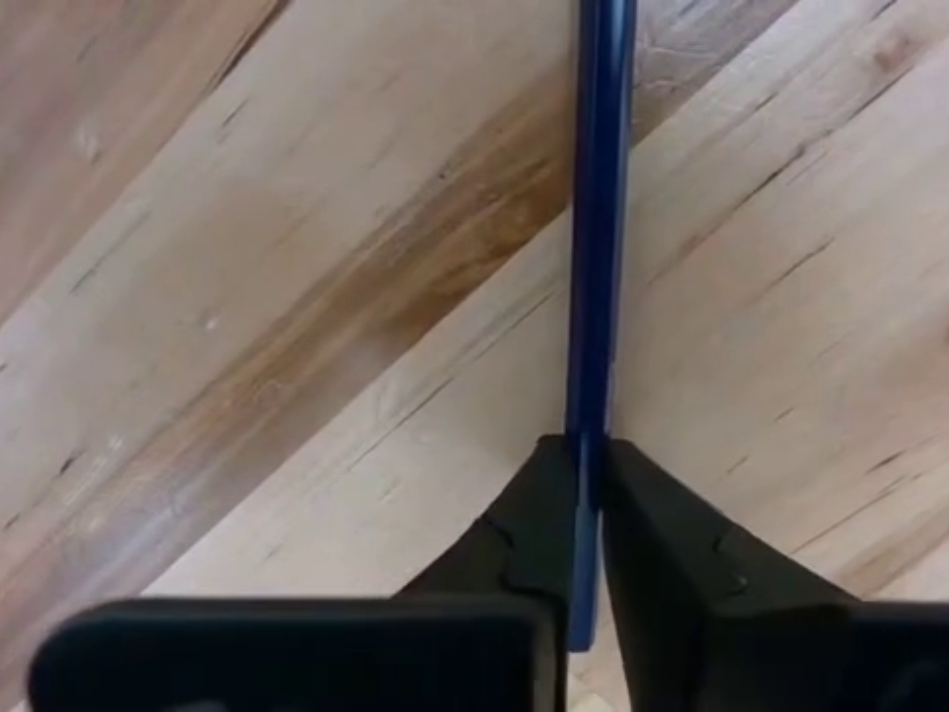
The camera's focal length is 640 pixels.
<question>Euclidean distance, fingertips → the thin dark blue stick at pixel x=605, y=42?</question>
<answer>That's about 6.6 cm.</answer>
